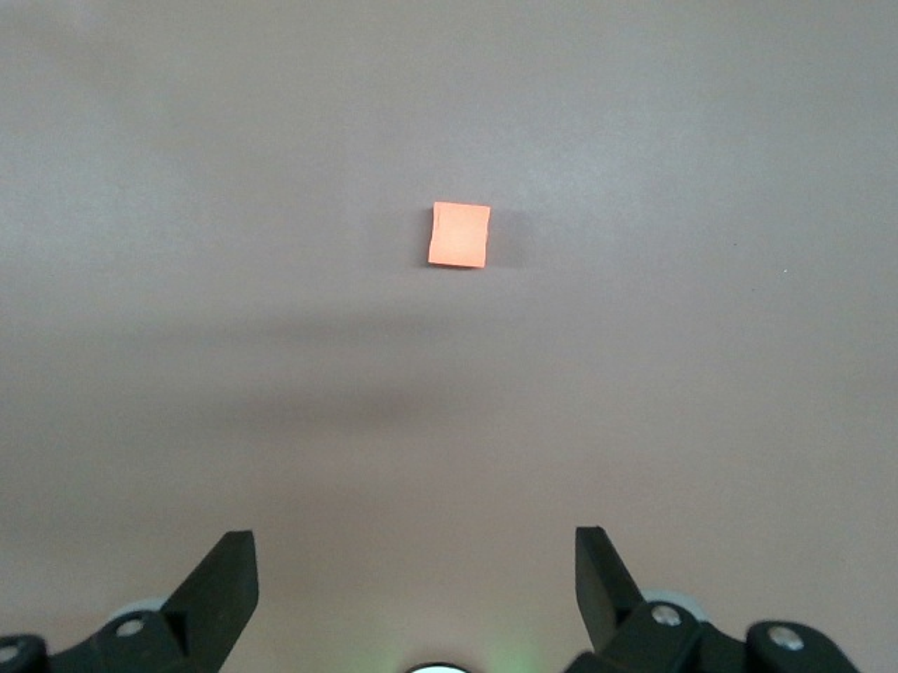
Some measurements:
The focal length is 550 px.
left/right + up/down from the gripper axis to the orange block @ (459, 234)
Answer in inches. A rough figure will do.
Right: 1 in and up: 5 in
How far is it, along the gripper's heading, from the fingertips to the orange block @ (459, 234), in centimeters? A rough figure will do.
43 cm
